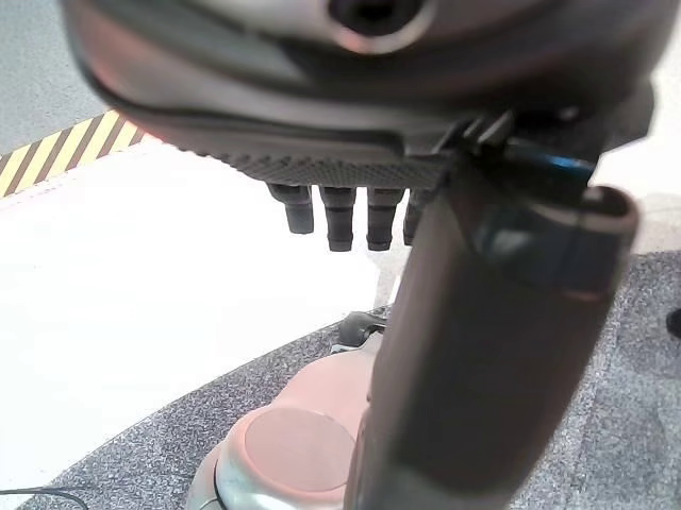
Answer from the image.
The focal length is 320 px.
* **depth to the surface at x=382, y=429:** 3.0 inches
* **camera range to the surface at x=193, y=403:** 19.0 inches
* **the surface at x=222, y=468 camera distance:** 5.3 inches
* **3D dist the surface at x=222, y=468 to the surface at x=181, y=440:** 17.1 inches
